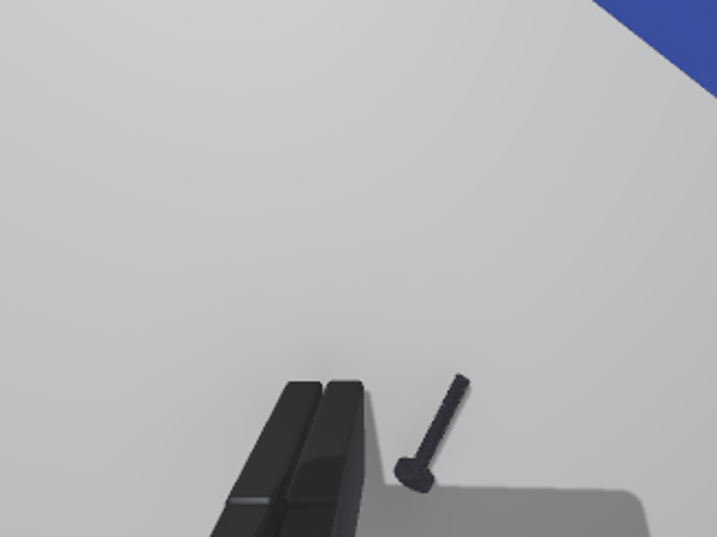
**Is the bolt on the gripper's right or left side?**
right

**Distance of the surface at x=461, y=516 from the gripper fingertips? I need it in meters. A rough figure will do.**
0.04 metres

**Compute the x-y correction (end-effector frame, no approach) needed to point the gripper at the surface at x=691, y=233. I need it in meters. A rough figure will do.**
right by 0.09 metres, then up by 0.04 metres

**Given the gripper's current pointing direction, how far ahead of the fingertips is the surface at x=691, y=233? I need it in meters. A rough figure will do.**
0.02 metres

